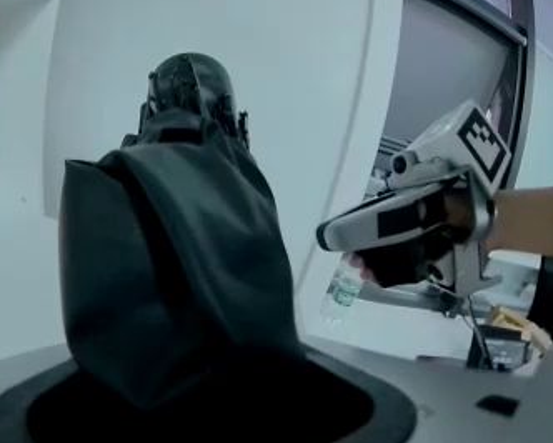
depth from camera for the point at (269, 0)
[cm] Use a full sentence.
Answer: In camera coordinates, the point at (269, 0) has a depth of 61.9cm.
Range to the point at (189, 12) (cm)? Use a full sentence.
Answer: The point at (189, 12) lies at roughly 59.0cm from the camera.
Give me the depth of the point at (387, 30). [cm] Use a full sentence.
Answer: The distance between the lens and the point at (387, 30) is 67.2cm.
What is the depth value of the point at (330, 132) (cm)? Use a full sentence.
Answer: The image puts the point at (330, 132) at a depth of 76.1cm.
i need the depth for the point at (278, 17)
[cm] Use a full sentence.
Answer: Seen from the camera, the point at (278, 17) lies at a depth of 63.9cm.
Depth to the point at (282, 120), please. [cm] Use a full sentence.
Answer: The estimated depth of the point at (282, 120) from the camera is 73.3cm.
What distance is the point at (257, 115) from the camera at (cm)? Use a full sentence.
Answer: The point at (257, 115) has a depth from the camera of 71.8cm.
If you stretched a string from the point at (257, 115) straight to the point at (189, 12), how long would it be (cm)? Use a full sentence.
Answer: The point at (189, 12) lies at a distance from the point at (257, 115) of about 38.8cm.
